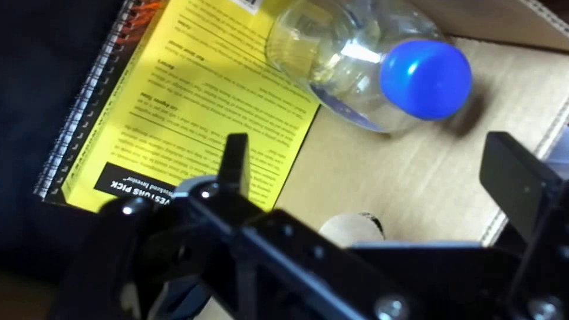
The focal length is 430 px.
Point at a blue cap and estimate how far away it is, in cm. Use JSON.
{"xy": [426, 79], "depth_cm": 17.8}
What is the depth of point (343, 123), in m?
0.305
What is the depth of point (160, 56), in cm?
30.0
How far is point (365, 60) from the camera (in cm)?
21.6
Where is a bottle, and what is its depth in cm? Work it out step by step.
Pixel: (363, 66)
Edges: (333, 110), (414, 7)
Size in the image = √((414 - 333)² + (110 - 7)²) = 131 px
True size ≈ 6.8 cm
Distance from the camera = focal length · true size / size in the image = 430 · 6.8 / 131 = 22.3 cm
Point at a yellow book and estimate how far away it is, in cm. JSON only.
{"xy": [203, 89], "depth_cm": 31.3}
